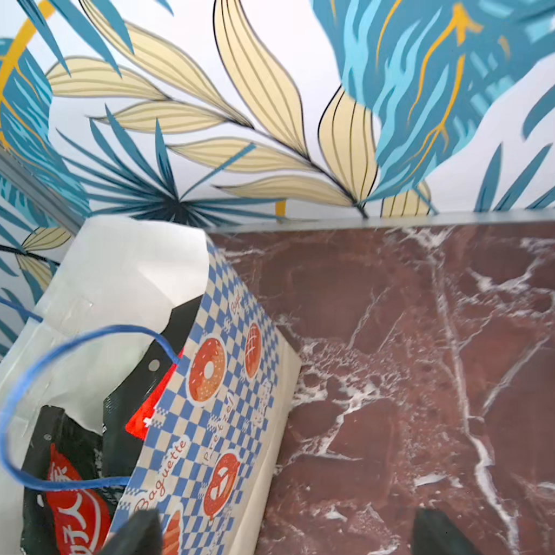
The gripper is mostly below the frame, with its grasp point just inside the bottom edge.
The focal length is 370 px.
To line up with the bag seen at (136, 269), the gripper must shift left.
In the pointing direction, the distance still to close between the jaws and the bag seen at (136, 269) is 0.299 metres.
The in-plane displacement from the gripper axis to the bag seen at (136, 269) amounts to 0.157 metres left and 0.038 metres down.
